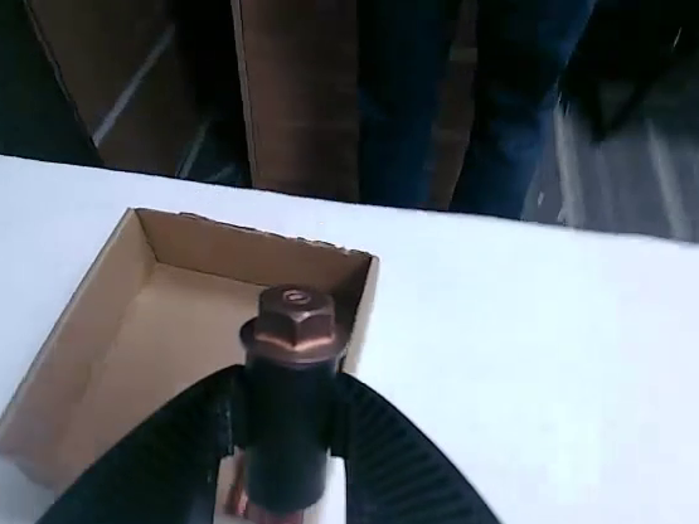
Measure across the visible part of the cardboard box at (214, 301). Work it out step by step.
Real size ≈ 17.8 cm
Opposite edges: (23, 380), (344, 249)
Size in pixels = sqrt((344 - 23)^2 + (380 - 249)^2) = 347 px
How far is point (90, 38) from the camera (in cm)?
116.7
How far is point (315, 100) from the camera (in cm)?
112.6
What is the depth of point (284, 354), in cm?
12.1
